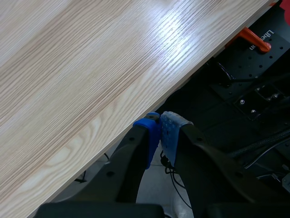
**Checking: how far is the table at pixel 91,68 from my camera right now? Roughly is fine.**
23cm

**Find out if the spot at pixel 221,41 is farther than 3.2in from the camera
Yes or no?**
yes

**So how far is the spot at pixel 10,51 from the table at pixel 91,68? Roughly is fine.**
15cm

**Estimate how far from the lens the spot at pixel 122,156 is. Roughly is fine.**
8cm

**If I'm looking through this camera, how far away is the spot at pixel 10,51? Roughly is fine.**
27cm

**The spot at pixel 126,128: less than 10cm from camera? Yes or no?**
no

